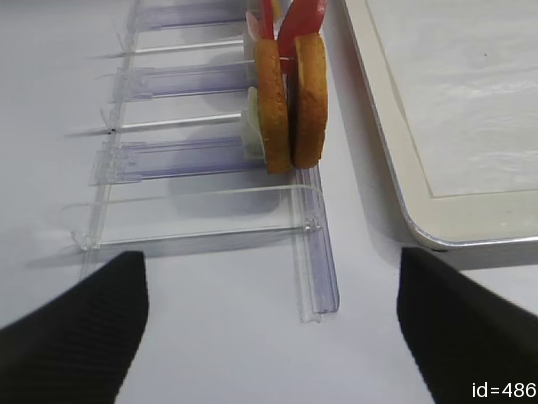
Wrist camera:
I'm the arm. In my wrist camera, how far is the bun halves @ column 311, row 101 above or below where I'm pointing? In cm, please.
Up 2.3 cm
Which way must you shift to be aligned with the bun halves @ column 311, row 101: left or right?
Right
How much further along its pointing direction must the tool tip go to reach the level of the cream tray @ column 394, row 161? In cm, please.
21.2 cm
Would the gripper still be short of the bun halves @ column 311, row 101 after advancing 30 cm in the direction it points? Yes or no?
No
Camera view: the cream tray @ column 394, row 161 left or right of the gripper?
Right
